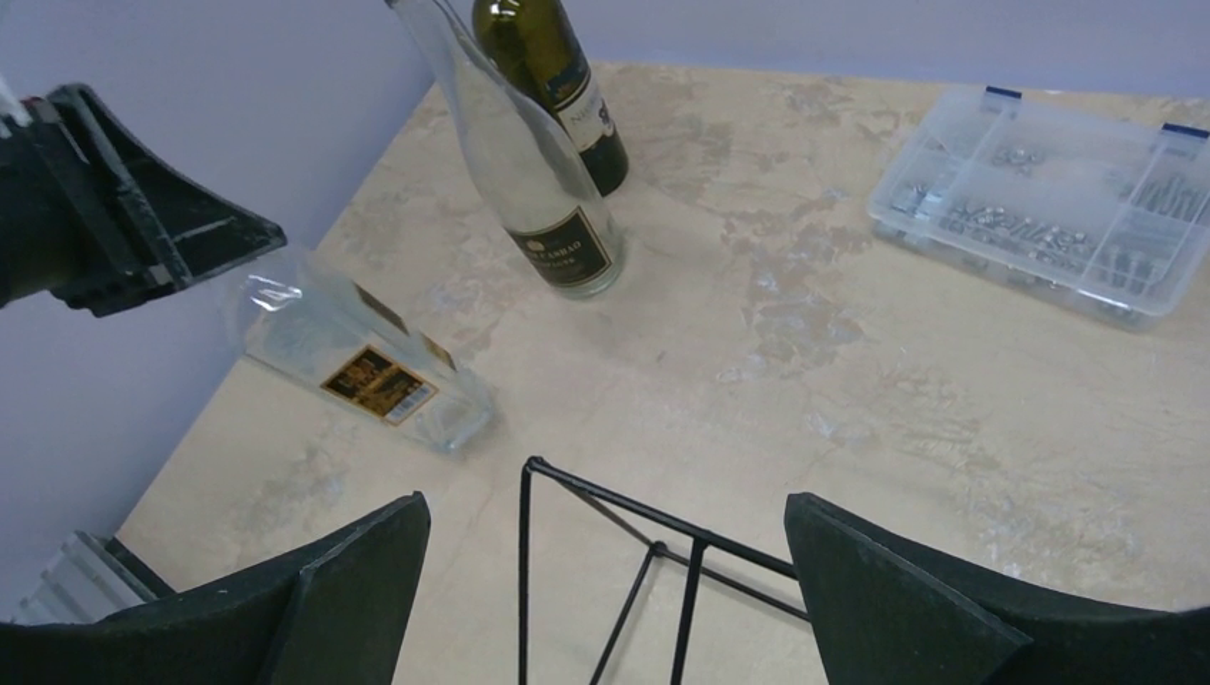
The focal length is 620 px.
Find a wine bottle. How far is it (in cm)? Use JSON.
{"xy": [527, 170], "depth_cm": 44.1}
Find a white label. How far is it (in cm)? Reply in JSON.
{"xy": [585, 120], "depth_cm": 54.5}
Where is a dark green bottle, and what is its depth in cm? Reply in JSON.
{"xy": [552, 72], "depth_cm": 49.8}
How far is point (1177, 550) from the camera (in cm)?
35.3
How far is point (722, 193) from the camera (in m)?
0.577
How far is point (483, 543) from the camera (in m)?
0.498
